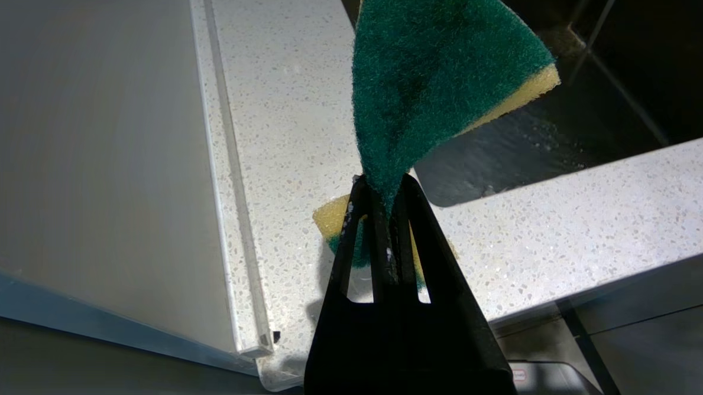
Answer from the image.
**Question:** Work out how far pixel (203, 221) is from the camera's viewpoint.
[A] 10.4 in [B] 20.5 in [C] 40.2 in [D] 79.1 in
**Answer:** A

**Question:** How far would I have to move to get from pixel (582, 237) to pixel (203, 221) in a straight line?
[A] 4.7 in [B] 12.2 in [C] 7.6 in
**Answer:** B

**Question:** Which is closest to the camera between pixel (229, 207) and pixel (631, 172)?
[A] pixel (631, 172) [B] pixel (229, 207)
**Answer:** B

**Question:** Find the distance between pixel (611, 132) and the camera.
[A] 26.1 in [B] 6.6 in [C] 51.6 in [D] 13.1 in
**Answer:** A

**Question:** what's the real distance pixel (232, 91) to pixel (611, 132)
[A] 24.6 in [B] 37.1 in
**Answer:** A

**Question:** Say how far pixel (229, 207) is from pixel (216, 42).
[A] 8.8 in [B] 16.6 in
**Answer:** A

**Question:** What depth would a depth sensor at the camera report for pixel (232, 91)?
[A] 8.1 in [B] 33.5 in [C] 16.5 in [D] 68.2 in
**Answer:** C

